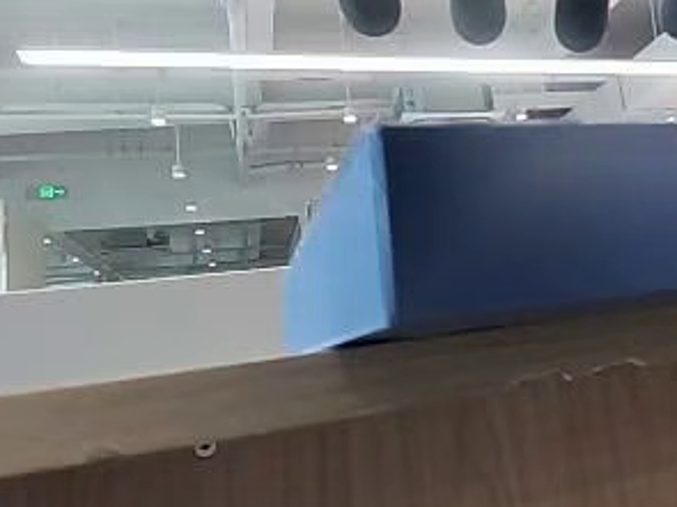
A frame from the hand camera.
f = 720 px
### How far is the spot at pixel (356, 175) from where the picture was taken?
[a] 131 mm
[b] 604 mm
[c] 281 mm
[d] 1297 mm
[a]

### What's the straight distance from the spot at pixel (356, 175) over to the spot at pixel (21, 398)?
[a] 29 mm
[b] 41 mm
[c] 60 mm
[c]

### camera to the spot at pixel (395, 246) distance pls
[a] 217 mm
[b] 36 mm
[c] 65 mm
[d] 119 mm
[d]

### does the spot at pixel (439, 154) sit further than 60 mm away from the lens
[a] No
[b] Yes
[b]

### How far into the scene is the spot at pixel (21, 398), counting from the camera?
[a] 828 mm
[b] 232 mm
[c] 123 mm
[d] 438 mm
[c]

### The spot at pixel (430, 207) and the spot at pixel (10, 420): distance?
[a] 159 mm
[b] 241 mm
[c] 105 mm
[d] 69 mm
[d]

### Camera distance of the spot at pixel (10, 420)?
[a] 28 mm
[b] 121 mm
[c] 58 mm
[b]

### distance from camera to the spot at pixel (352, 308)?
[a] 282 mm
[b] 407 mm
[c] 135 mm
[d] 195 mm
[c]

